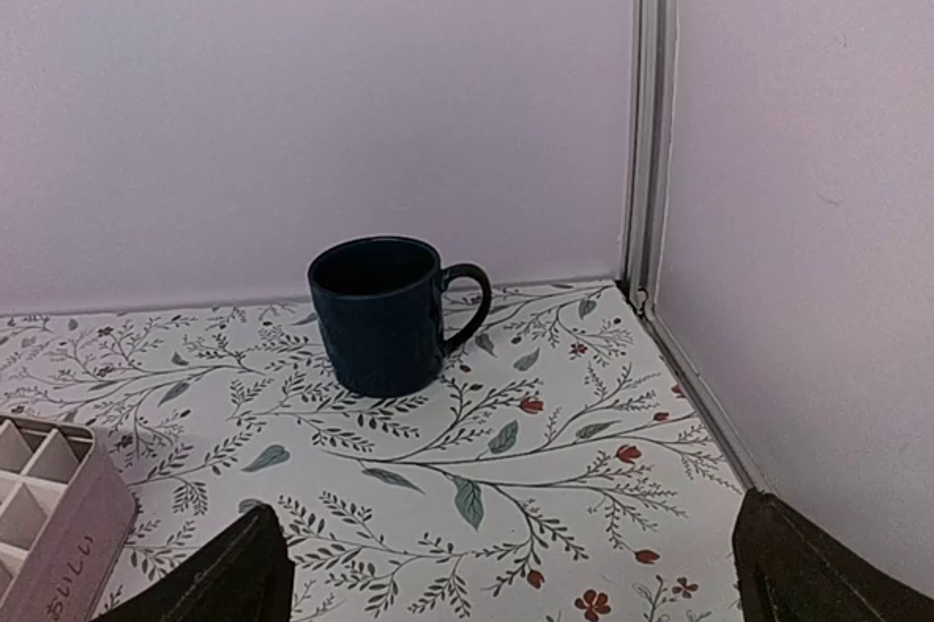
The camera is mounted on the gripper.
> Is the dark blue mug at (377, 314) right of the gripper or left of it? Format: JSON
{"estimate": "left"}
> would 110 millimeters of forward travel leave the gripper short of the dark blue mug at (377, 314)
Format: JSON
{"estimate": true}
